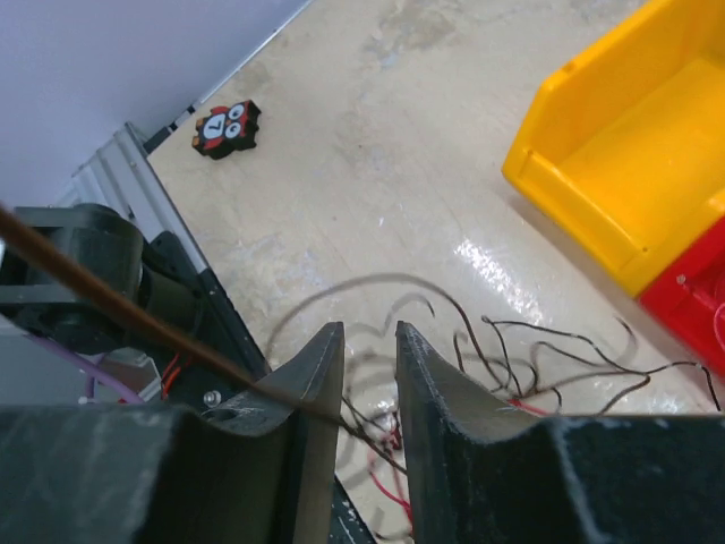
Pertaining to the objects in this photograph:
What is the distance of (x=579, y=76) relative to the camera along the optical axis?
10.15 inches

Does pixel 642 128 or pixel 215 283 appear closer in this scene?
pixel 642 128

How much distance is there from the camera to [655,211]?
28.5 cm

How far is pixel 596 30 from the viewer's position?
0.35m

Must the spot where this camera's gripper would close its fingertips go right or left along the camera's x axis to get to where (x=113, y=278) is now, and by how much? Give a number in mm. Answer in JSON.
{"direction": "left", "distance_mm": 161}

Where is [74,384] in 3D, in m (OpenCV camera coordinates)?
(-0.280, 0.100, 0.415)

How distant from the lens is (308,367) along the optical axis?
101mm

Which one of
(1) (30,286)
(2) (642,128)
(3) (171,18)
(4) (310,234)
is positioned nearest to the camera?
(1) (30,286)

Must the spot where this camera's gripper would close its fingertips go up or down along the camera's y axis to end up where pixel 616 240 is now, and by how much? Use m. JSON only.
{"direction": "up", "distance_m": 0.039}

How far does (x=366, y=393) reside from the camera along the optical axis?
316mm

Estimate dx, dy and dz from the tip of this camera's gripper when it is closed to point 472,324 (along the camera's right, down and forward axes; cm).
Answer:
(7.1, 1.3, 15.6)

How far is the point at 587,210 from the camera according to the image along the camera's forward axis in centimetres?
26.2

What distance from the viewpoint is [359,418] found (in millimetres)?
311

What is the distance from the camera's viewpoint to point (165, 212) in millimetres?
460

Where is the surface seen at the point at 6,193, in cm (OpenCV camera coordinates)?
(-42.5, -10.0, 51.2)

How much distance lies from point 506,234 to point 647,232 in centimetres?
8.8

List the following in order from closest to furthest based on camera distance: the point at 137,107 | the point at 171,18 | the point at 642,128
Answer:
the point at 642,128
the point at 171,18
the point at 137,107

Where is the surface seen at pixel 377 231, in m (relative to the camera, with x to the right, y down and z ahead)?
(0.005, -0.038, 0.360)

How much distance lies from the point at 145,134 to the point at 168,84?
69mm

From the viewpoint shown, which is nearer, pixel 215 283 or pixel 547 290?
pixel 547 290

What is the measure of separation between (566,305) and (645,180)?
10.0cm

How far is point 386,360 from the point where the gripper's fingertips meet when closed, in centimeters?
17.5

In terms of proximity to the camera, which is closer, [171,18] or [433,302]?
[433,302]

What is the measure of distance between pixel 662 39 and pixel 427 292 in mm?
216

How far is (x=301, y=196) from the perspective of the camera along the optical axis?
40.2cm

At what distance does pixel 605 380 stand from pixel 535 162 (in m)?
0.14

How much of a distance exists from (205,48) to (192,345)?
37.6cm
